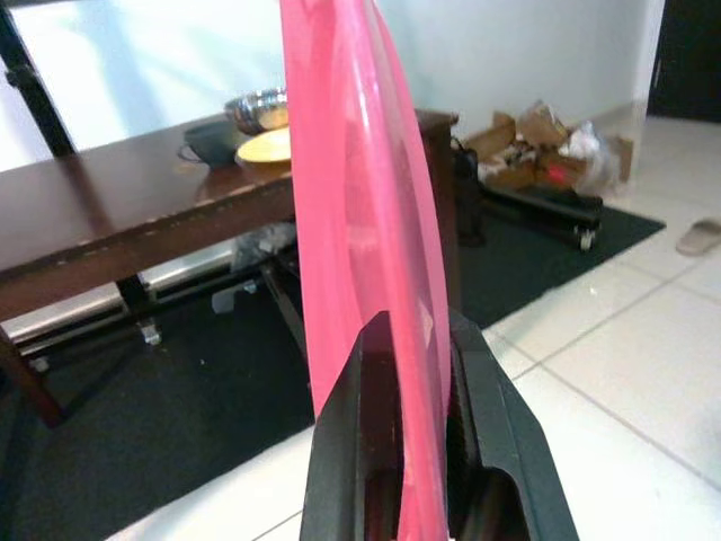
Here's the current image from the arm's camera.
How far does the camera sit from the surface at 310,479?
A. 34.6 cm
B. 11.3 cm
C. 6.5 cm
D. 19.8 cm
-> C
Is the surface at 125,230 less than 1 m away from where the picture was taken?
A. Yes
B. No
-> A
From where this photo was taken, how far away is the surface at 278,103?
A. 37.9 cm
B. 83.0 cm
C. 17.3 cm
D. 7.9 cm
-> B
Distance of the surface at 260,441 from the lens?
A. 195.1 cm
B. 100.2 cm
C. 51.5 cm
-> B
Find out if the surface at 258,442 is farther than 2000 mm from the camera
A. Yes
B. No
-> B
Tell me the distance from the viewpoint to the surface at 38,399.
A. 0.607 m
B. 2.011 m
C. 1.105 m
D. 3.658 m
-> C
